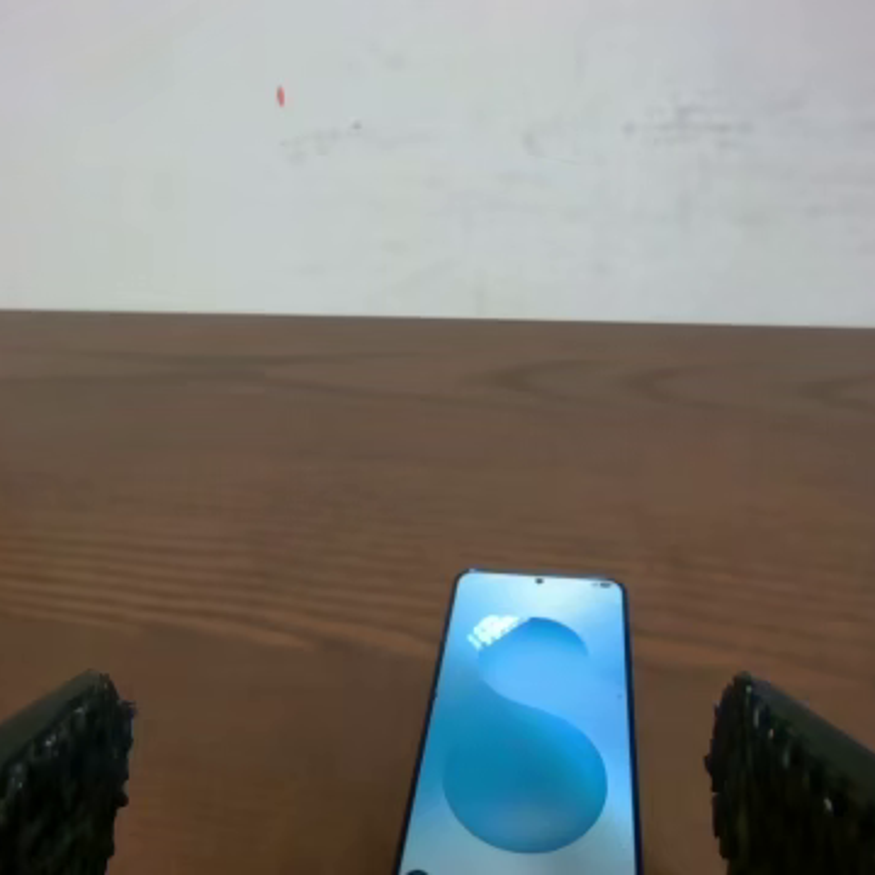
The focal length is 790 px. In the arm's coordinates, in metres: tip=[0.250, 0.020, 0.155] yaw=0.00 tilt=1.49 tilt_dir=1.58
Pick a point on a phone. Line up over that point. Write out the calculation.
Phone: at (521, 810)
Going straight down, the gripper lands: below the image
Gap right in the image ~ 0.026 m
Gap up in the image ~ 0.092 m
Image right, in the arm's axes = (cos(yaw), sin(yaw)) = (cos(0.00), sin(0.00)) = (1.000, 0.000)
Image up, in the arm's axes = (-sin(yaw), cos(yaw)) = (0.000, 1.000)
Move = gap right * image right + gap up * image up = 0.026 * (1.000, 0.000) + 0.092 * (0.000, 1.000) = (0.026, 0.092) m
New position = tip + move = (0.250, 0.020) + (0.026, 0.092) = (0.276, 0.112) m
Length of the move = sqrt(0.026**2 + 0.092**2) = 0.096 m
Lined up before moving (within 0.02 m)? 0.096 >= 0.02, so no
